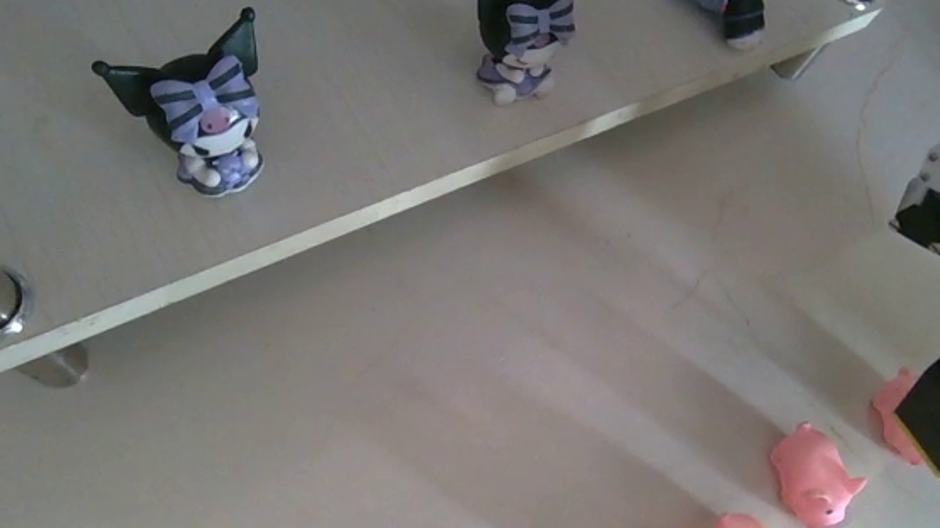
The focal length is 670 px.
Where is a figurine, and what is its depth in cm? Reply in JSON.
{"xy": [195, 102], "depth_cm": 21.5}
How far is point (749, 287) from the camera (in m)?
0.376
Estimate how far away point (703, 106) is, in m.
0.420
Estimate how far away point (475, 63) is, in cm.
31.2
